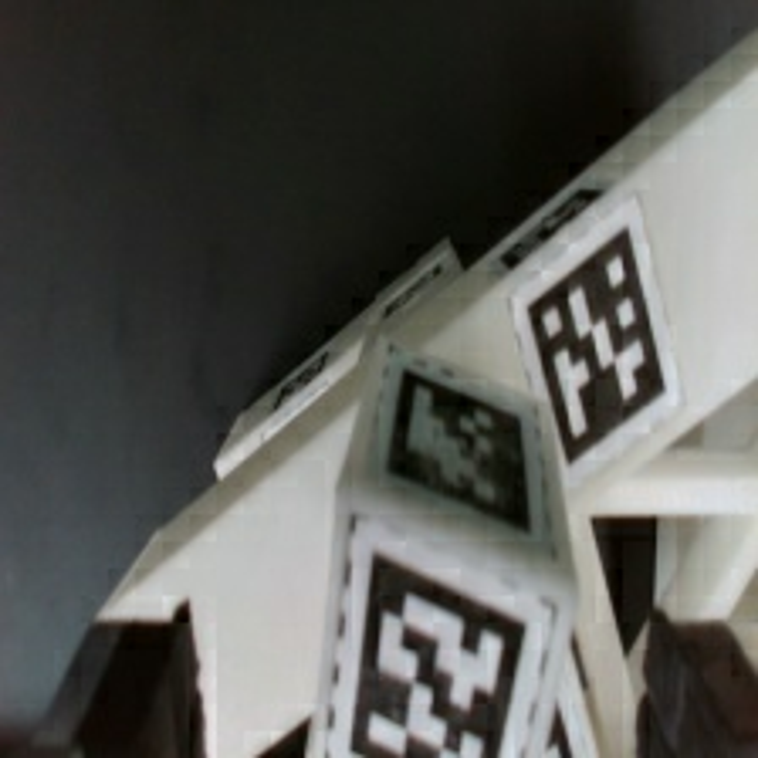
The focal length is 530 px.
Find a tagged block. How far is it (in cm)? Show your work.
Pixel: (451, 610)
Opposite edges: (336, 548), (568, 575)
Span in the image = √((568 − 336)² + (575 − 548)²) = 234 px
Physical span ≈ 2.9 cm
Depth = focal length × physical span ÷ span in the image = 530 × 2.9 ÷ 234 = 6.6 cm
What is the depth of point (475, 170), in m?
0.197
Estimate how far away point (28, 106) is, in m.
0.203
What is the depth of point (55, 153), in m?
0.205
